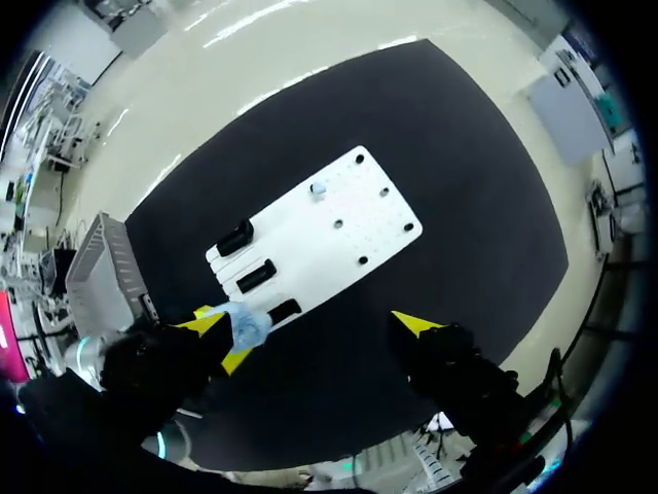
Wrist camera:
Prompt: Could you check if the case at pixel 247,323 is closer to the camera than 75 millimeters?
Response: No.

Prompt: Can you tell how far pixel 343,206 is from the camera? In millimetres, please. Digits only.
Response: 300

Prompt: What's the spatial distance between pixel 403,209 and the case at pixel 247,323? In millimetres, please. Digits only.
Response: 251

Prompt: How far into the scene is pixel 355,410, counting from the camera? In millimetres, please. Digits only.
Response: 274

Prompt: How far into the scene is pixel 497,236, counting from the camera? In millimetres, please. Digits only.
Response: 277

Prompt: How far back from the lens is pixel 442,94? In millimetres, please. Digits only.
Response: 304

